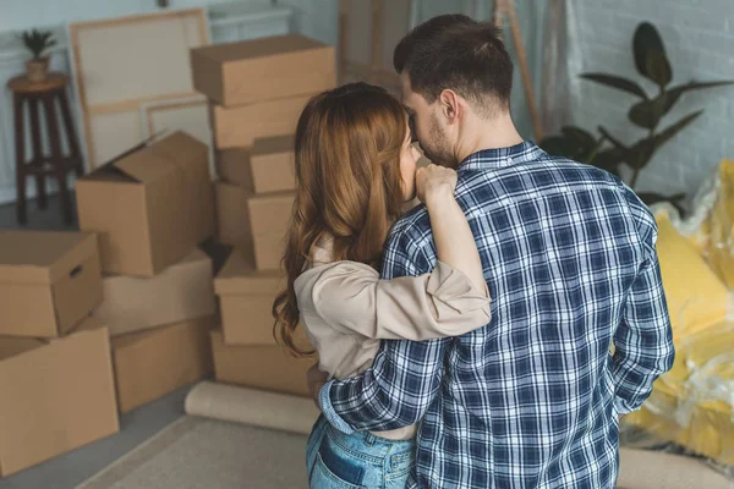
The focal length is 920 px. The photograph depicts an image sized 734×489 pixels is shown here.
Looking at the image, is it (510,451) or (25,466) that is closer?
(510,451)

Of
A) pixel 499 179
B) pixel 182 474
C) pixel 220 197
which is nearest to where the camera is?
pixel 499 179

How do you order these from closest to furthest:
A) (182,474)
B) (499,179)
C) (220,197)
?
(499,179) → (182,474) → (220,197)

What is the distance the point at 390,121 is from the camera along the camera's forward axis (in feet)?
4.43

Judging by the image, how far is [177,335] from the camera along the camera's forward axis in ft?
10.9

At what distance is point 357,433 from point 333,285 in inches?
10.2

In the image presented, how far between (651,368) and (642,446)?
1344 millimetres

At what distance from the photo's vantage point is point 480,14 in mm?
4094

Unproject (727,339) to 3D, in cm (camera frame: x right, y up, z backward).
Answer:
(108, -28, -273)

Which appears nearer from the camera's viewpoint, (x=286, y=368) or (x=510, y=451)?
(x=510, y=451)

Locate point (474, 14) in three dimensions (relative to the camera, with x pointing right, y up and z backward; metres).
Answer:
(0.48, 1.04, -4.12)

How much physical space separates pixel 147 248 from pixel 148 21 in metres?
2.29

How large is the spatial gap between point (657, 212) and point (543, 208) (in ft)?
6.56

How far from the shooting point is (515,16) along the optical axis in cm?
368

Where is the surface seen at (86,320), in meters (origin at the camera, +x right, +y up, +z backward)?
(-0.92, -0.25, -3.00)

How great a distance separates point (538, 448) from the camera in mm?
1345

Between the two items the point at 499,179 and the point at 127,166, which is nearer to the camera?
the point at 499,179

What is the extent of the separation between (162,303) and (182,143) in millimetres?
611

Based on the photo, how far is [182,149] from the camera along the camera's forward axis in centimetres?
337

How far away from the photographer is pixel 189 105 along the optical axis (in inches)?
202

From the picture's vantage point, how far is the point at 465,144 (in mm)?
1360

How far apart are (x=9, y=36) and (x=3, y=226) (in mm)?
1026

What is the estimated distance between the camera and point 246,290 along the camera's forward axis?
307cm
